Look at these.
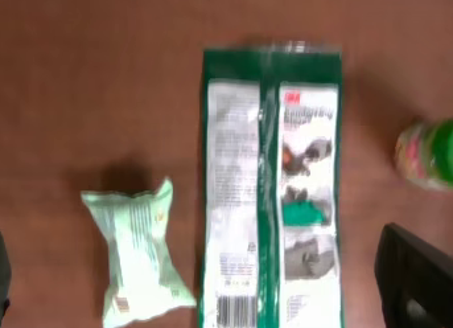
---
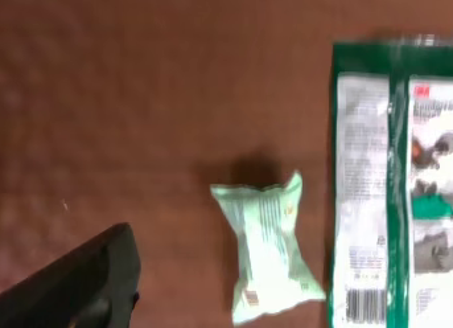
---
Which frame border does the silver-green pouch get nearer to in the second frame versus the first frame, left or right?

Right.

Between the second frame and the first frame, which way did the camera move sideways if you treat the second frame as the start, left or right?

Right.

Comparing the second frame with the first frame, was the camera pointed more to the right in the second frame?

No.

